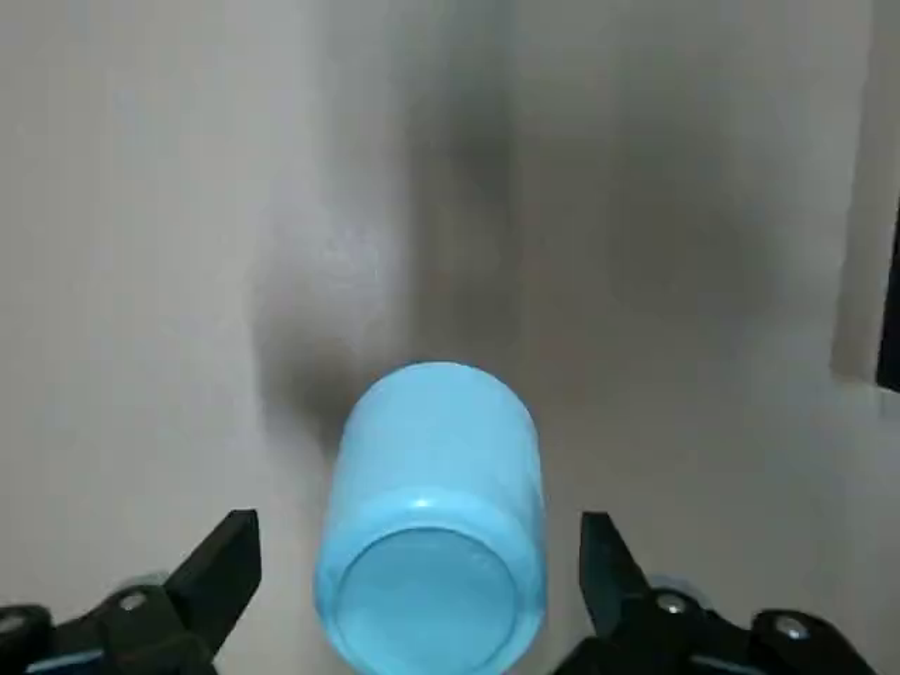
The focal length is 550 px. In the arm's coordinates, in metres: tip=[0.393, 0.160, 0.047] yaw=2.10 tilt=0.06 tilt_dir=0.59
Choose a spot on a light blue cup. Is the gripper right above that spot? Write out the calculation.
Light blue cup: pixel (433, 528)
Going straight down, the gripper lands at: (423, 522)
Gap right in the image ≈ 0.005 m
Gap up in the image ≈ 0.016 m
Image right, in the arm's axes = (cos(yaw), sin(yaw)) = (cos(2.10), sin(2.10)) = (-0.505, 0.863)
Image up, in the arm's axes = (-sin(yaw), cos(yaw)) = (-0.863, -0.505)
Move = gap right * image right + gap up * image up = 0.005 * (-0.505, 0.863) + 0.016 * (-0.863, -0.505) = (-0.016, -0.004) m
Goal = tip + move = (0.393, 0.160) + (-0.016, -0.004) = (0.377, 0.156) m
Length of the move = sqrt((-0.016)^2 + (-0.004)^2) = 0.016 m
Lined up (within 0.02 m)? 0.016 < 0.02, so yes
